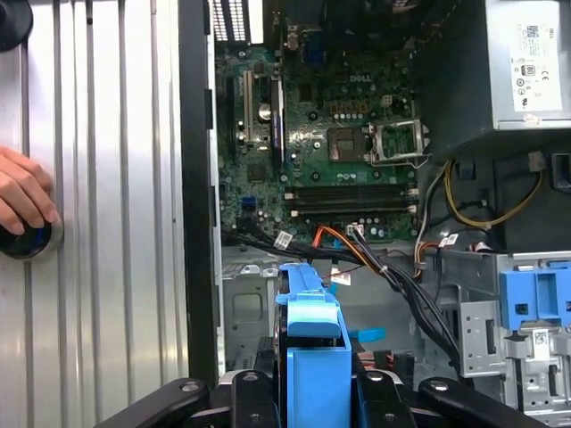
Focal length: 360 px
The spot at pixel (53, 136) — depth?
17.1in
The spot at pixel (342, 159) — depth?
16.9in
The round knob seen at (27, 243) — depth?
15.4in
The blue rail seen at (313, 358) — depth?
4.6in
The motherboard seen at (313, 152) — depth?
16.9in
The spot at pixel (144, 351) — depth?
16.9in
